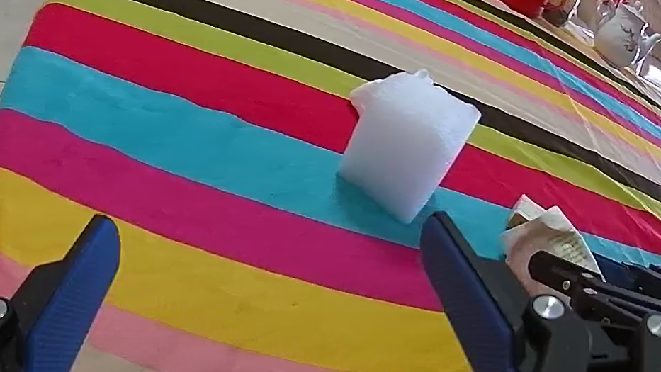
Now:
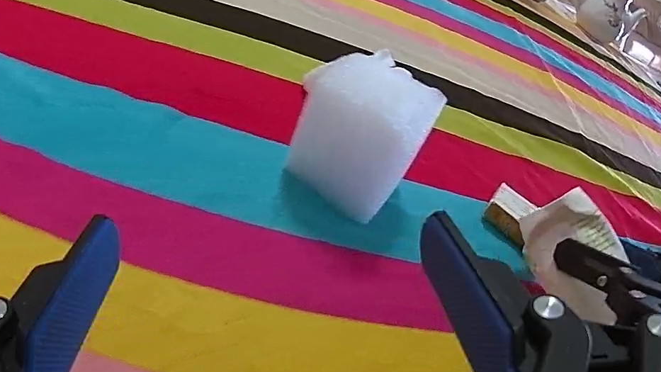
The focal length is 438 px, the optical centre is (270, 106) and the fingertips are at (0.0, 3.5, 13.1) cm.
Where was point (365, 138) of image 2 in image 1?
[412, 148]
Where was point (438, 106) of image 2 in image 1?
[473, 122]
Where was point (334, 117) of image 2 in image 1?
[384, 129]
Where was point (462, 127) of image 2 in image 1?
[489, 143]
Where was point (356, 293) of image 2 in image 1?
[404, 282]
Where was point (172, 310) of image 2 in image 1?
[247, 292]
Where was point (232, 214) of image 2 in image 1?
[297, 211]
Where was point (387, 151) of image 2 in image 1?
[431, 160]
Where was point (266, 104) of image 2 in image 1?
[318, 116]
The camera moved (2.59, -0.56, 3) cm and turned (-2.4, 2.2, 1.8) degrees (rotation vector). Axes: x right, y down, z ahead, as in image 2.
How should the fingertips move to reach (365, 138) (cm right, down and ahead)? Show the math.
Same point in image 1: (412, 148)
Lens distortion: too large to triangulate
Estimated depth ≈ 20.8 cm
Right of the camera = (x − centre x) × depth / focal length = (365 − 270) × 20.8 / 438 = 4.5 cm
Down from the camera = (y − centre y) × depth / focal length = (138 − 106) × 20.8 / 438 = 1.5 cm
From the fingertips = (right, down, depth) − fingertips = (4.5, 1.5, 20.8) − (0.0, 3.5, 13.1) = (4.5, -2.0, 7.7) cm
Is that point where the fingertips would close? no
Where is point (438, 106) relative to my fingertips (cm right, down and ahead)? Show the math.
Same point in image 1: (473, 122)
Lens distortion: too large to triangulate
Estimated depth ≈ 22.4 cm
Right of the camera ≈ 9.1 cm
Down from the camera ≈ 0.0 cm
From the fingertips = (right, down, depth) − fingertips = (9.1, 0.0, 22.4) − (0.0, 3.5, 13.1) = (9.1, -3.5, 9.3) cm
Is that point where the fingertips would close? no
